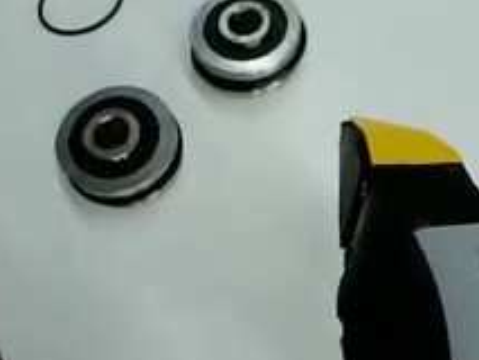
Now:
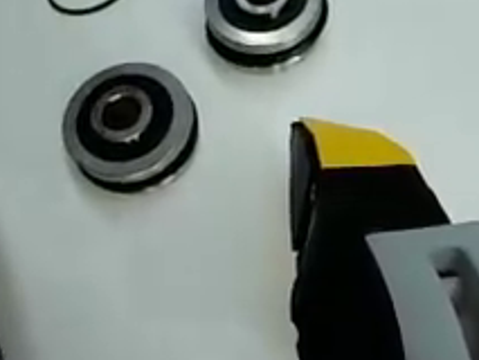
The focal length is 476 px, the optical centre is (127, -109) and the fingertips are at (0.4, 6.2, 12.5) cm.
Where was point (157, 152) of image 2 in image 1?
[144, 171]
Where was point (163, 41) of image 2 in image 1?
[150, 64]
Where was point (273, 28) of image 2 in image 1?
[254, 56]
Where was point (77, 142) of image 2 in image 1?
[70, 160]
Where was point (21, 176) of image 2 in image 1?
[16, 191]
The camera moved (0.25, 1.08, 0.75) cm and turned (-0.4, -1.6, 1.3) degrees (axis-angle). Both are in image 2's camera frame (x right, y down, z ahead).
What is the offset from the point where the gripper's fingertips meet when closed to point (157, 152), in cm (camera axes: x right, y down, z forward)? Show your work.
Match in image 1: (144, 171)
Lens distortion: too large to triangulate
Depth ≈ 12.4 cm
Right of the camera ≈ 0.9 cm
Down from the camera ≈ 7.6 cm
Offset = (right, down, depth) − fingertips = (0.9, 7.6, 12.4) − (0.4, 6.2, 12.5) = (0.5, 1.4, -0.1) cm
Is that point where the fingertips would close? maybe
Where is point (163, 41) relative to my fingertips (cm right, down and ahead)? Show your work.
Match in image 1: (150, 64)
Lens distortion: too large to triangulate
Depth ≈ 17.7 cm
Right of the camera ≈ 1.4 cm
Down from the camera ≈ 5.8 cm
Offset = (right, down, depth) − fingertips = (1.4, 5.8, 17.7) − (0.4, 6.2, 12.5) = (1.0, -0.4, 5.2) cm
Is that point where the fingertips would close? no
